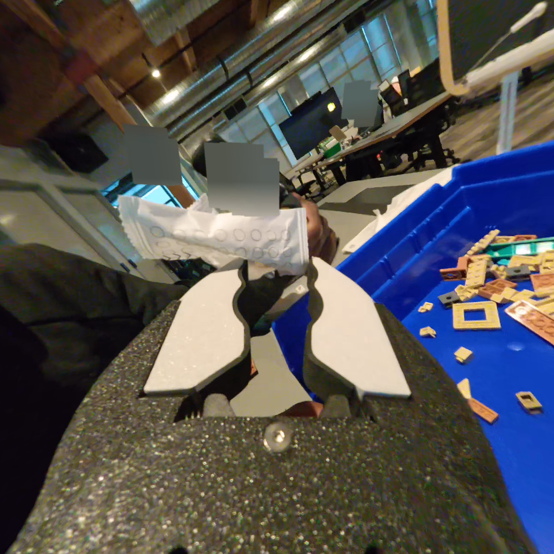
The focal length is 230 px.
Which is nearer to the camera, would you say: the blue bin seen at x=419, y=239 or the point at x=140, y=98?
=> The blue bin seen at x=419, y=239
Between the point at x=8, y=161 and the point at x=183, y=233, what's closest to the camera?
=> The point at x=183, y=233
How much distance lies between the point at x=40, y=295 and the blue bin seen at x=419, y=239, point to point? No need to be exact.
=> Around 18 inches
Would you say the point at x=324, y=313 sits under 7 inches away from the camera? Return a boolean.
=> True
